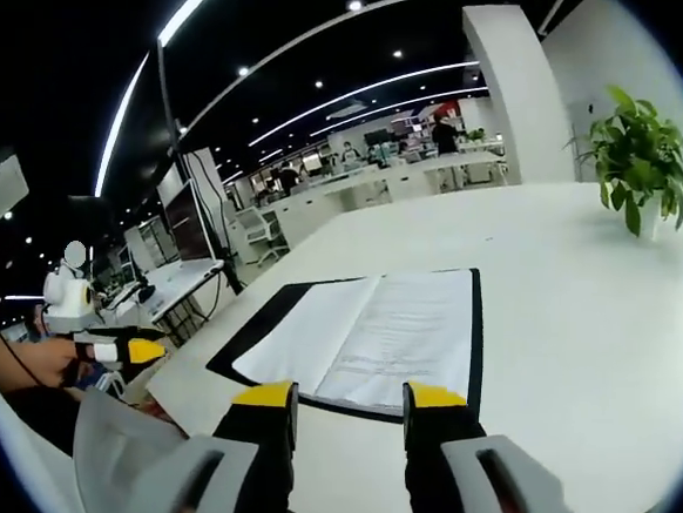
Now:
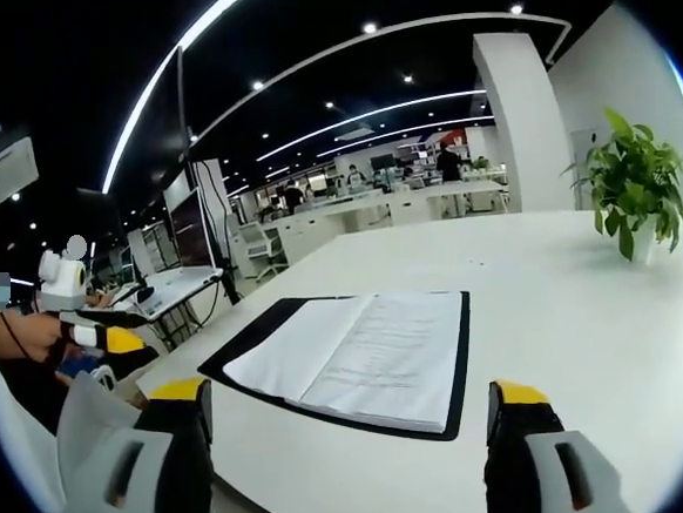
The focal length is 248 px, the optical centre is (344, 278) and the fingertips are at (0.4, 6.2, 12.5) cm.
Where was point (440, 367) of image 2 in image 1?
[456, 351]
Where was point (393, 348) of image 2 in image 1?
[407, 332]
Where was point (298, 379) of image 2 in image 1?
[311, 371]
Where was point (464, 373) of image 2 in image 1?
[480, 357]
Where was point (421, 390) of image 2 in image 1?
[440, 376]
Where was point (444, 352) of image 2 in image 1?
[459, 335]
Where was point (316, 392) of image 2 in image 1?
[331, 384]
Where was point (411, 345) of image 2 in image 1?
[425, 329]
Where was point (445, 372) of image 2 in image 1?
[461, 357]
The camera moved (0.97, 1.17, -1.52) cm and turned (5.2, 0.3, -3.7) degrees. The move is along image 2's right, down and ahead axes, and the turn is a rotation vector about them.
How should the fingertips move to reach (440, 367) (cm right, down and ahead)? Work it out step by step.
Match in image 1: (456, 351)
Lens distortion: large, but it has little effect on this depth
With the camera's turn undone = (456, 351) rotated by (-5.2, -0.3, 3.7) degrees = (452, 383)
Disparity in y = 383 - 367 = 16 px
Pixels from centre = 383 - 278 = 105 px
Depth = (focal length * move down - pixels from centre * move ahead) / disparity = (248 * 1.17 - 105 * (-1.52)) / 16 = (290.16 - (-159.6)) / 16 = 449.76 / 16 = 28.1 cm
Right of the camera ~ 12.0 cm
Down from the camera ~ 11.2 cm
From the fingertips = (right, down, depth) - fingertips = (12.0, 11.2, 28.1) - (0.4, 6.2, 12.5) = (11.6, 5.0, 15.6) cm
Between the fingers? no
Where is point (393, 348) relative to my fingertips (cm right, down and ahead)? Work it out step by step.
Match in image 1: (407, 332)
Lens distortion: small
With the camera's turn undone = (407, 332) rotated by (-5.2, -0.3, 3.7) degrees = (403, 360)
Disparity in y = 360 - 348 = 12 px
Pixels from centre = 360 - 278 = 82 px
Depth = (focal length * move down - pixels from centre * move ahead) / disparity = (248 * 1.17 - 82 * (-1.52)) / 12 = (290.16 - (-124.64)) / 12 = 414.8 / 12 = 34.6 cm
Right of the camera ~ 7.1 cm
Down from the camera ~ 10.1 cm
From the fingertips = (right, down, depth) - fingertips = (7.1, 10.1, 34.6) - (0.4, 6.2, 12.5) = (6.7, 3.9, 22.1) cm
Between the fingers? no
